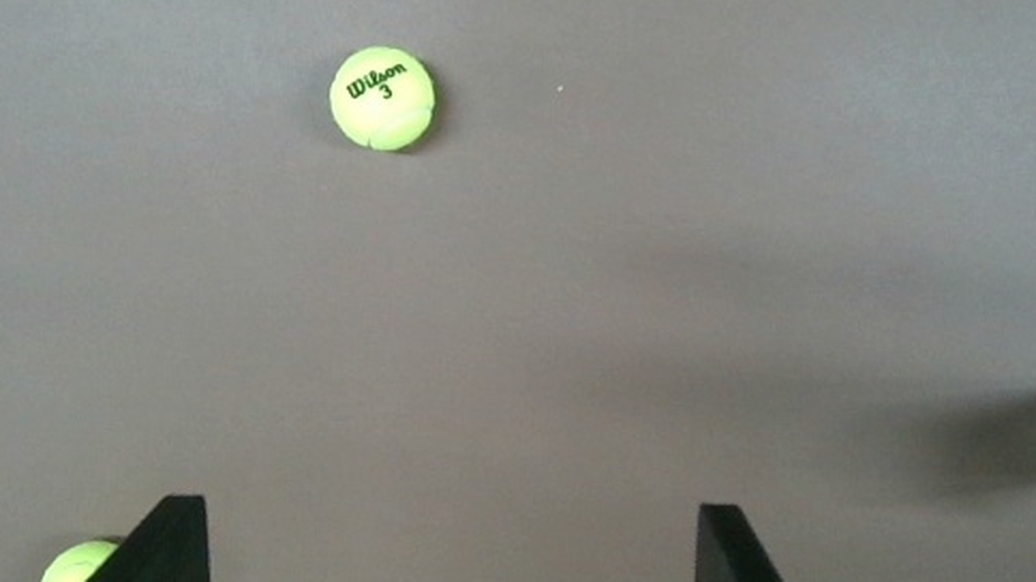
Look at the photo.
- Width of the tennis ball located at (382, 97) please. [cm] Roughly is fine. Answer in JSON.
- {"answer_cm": 7}
